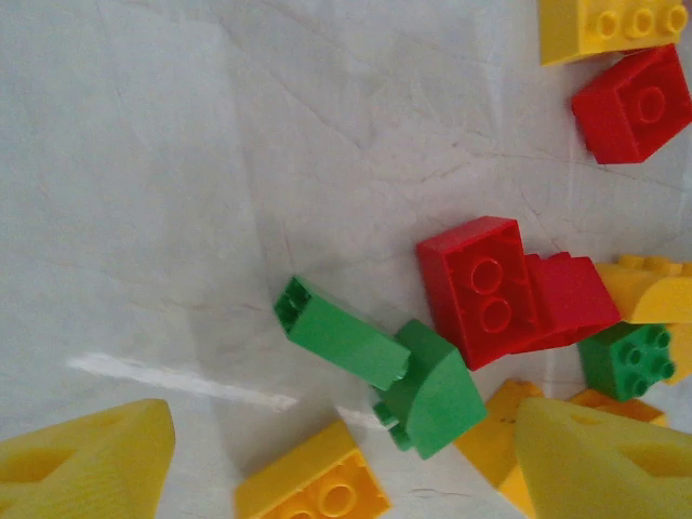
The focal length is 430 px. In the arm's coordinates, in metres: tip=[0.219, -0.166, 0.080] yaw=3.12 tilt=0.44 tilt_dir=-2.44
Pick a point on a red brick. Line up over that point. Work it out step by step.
Red brick: pixel (481, 287)
Going straight down, the gripper lands at: (280, 329)
Gap right in the image ≈ 0.068 m
Gap up in the image ≈ 0.015 m
Image right, in the arm's axes = (cos(yaw), sin(yaw)) = (cos(3.12), sin(3.12)) = (-1.000, 0.022)
Image up, in the arm's axes = (-sin(yaw), cos(yaw)) = (-0.022, -1.000)
Move = gap right × image right + gap up × image up = 0.068 × (-1.000, 0.022) + 0.015 × (-0.022, -1.000) = (-0.068, -0.014) m
New position = tip + move = (0.219, -0.166) + (-0.068, -0.014) = (0.151, -0.180) m
Distance to move = √((-0.068)² + (-0.014)²) = 0.069 m
Already lined up (within 0.02 m)? 0.069 ≥ 0.02, so no
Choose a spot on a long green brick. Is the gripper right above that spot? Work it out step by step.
Long green brick: pixel (340, 340)
Going straight down, the gripper lands at: (280, 329)
Gap right in the image ≈ 0.011 m
Gap up in the image ≈ 0.005 m, ignoring height (the point only appears below the landing spot because of the viewpoint)
Image right, in the arm's axes = (cos(yaw), sin(yaw)) = (cos(3.12), sin(3.12)) = (-1.000, 0.022)
Image up, in the arm's axes = (-sin(yaw), cos(yaw)) = (-0.022, -1.000)
Move = gap right × image right + gap up × image up = 0.011 × (-1.000, 0.022) + 0.005 × (-0.022, -1.000) = (-0.011, -0.005) m
New position = tip + move = (0.219, -0.166) + (-0.011, -0.005) = (0.208, -0.171) m
Distance to move = √((-0.011)² + (-0.005)²) = 0.012 m
Lined up (within 0.02 m)? 0.012 < 0.02, so yes
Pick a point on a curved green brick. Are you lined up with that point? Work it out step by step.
Curved green brick: pixel (438, 395)
Going straight down, the gripper lands at: (280, 329)
Gap right in the image ≈ 0.045 m
Gap up in the image ≈ -0.018 m
Image right, in the arm's axes = (cos(yaw), sin(yaw)) = (cos(3.12), sin(3.12)) = (-1.000, 0.022)
Image up, in the arm's axes = (-sin(yaw), cos(yaw)) = (-0.022, -1.000)
Move = gap right × image right + gap up × image up = 0.045 × (-1.000, 0.022) + (-0.018) × (-0.022, -1.000) = (-0.045, 0.019) m
New position = tip + move = (0.219, -0.166) + (-0.045, 0.019) = (0.174, -0.147) m
Distance to move = √((-0.045)² + 0.019²) = 0.049 m
Lined up (within 0.02 m)? 0.049 ≥ 0.02, so no
